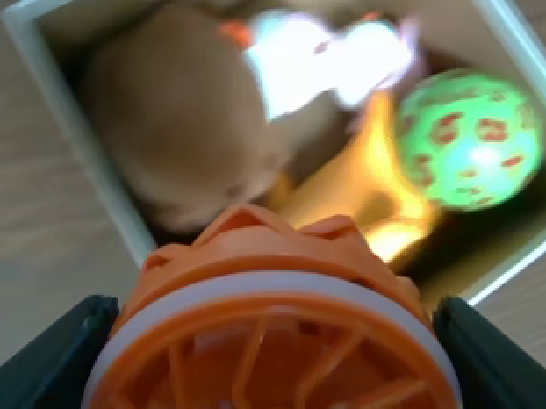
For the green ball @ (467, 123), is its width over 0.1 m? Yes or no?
No
